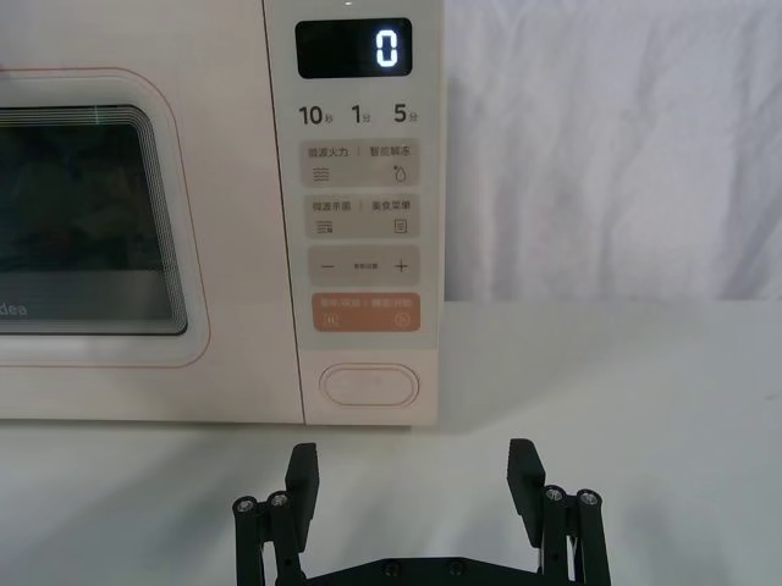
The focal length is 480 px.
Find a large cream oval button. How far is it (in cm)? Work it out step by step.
Location: (351, 385)
Edge pixels: (320, 384), (418, 386)
Apparent size = sqrt((418 - 320)^2 + (386 - 384)^2) = 98 px
Physical size ≈ 5.7 cm
Depth = focal length * physical size / apparent size = 480 * 5.7 / 98 = 27.9 cm
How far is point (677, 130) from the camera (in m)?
0.51
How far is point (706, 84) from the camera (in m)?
0.49
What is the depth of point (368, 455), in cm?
28.6
